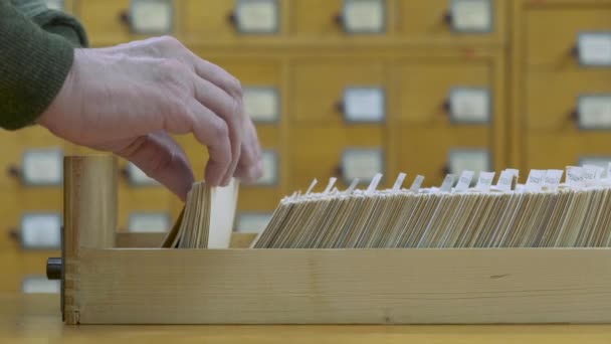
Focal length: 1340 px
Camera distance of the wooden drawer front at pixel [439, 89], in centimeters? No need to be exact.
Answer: 235 centimeters
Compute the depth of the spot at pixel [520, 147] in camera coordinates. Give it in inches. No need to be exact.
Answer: 92 inches
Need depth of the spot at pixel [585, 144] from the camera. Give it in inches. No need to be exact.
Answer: 92 inches
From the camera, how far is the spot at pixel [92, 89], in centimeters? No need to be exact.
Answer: 127 centimeters
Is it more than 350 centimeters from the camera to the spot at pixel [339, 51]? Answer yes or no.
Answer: no
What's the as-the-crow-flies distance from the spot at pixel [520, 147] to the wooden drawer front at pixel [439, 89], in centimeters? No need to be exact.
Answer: 17 centimeters
